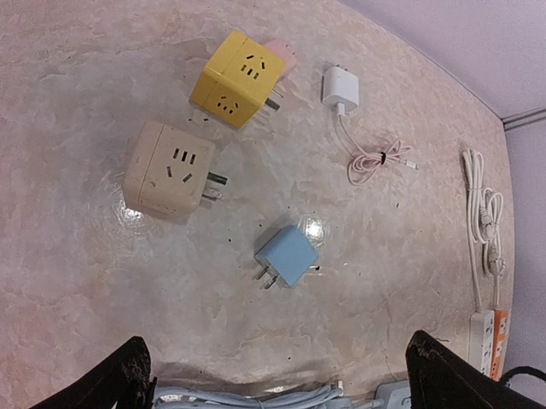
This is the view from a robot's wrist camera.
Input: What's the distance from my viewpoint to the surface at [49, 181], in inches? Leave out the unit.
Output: 8.1
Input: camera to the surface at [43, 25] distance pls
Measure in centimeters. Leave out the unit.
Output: 20.6
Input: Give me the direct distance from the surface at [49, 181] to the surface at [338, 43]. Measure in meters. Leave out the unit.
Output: 0.384
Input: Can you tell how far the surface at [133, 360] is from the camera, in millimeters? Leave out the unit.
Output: 82
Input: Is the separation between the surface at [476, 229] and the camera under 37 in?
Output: Yes.
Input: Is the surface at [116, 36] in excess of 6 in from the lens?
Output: Yes.
